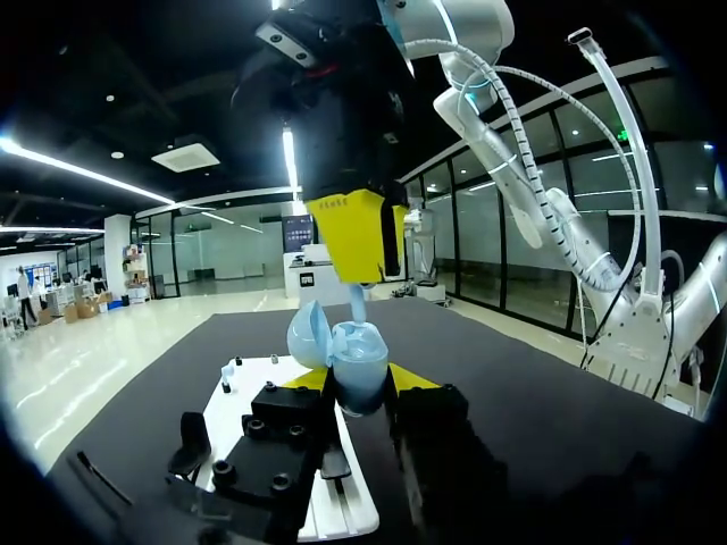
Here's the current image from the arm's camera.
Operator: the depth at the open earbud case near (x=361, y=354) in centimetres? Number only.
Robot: 10.2
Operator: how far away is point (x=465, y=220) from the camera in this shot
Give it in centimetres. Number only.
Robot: 315.4
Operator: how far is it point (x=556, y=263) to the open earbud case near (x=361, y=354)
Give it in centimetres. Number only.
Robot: 246.2
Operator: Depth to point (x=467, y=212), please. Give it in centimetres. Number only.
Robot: 308.2
